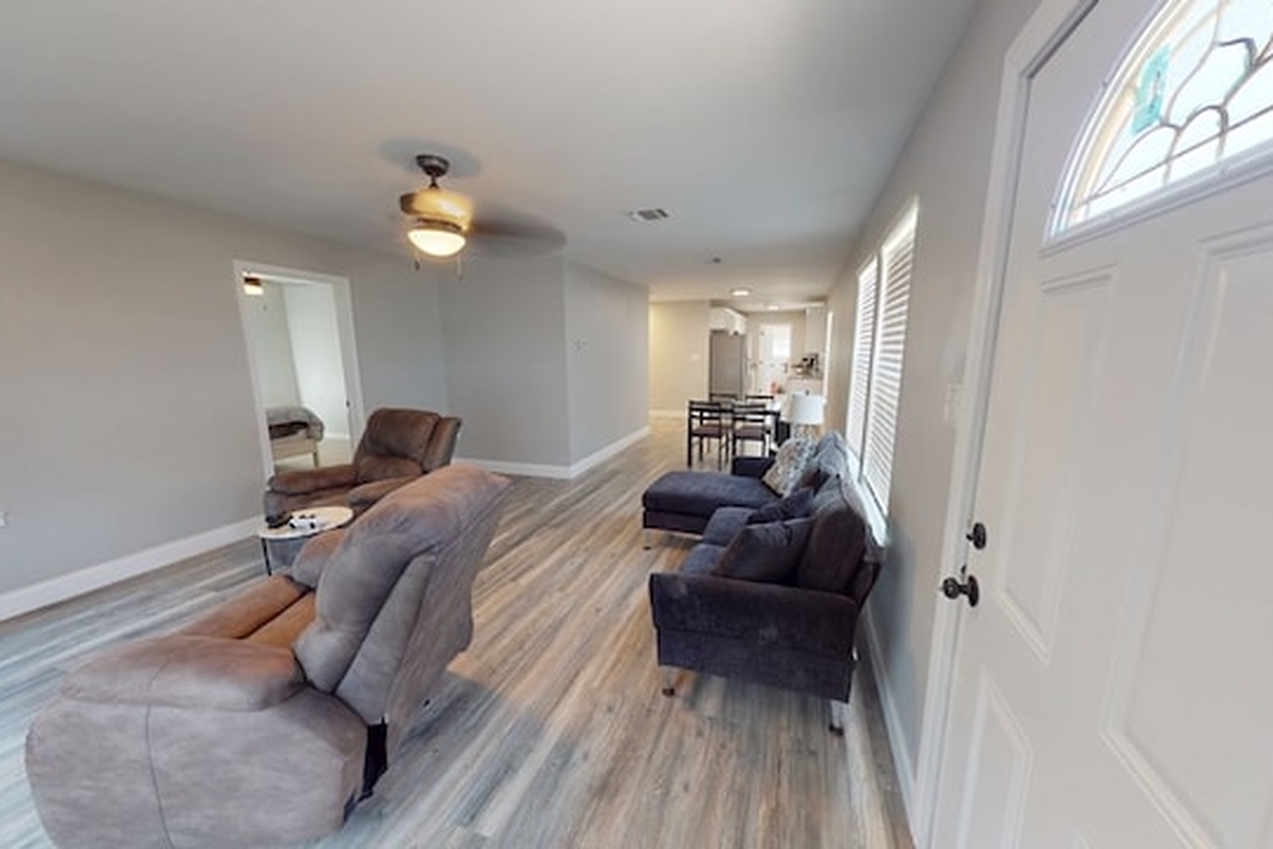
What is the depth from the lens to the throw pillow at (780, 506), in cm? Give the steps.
Edges: (747, 523), (814, 491)
Actual size parallel to the image plane ≈ 37.1 cm
Size in pixels = √((814 − 747)² + (523 − 491)²) = 74 px
Focal length ≈ 480 px
Depth = focal length × actual size ÷ size in pixels = 480 × 37.1 ÷ 74 = 240.6 cm
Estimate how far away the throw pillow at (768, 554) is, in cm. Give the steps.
Edges: (713, 574), (810, 520)
Actual size parallel to the image plane ≈ 44.6 cm
Size in pixels = √((810 − 713)² + (574 − 520)²) = 111 px
Depth = focal length × actual size ÷ size in pixels = 480 × 44.6 ÷ 111 = 192.9 cm
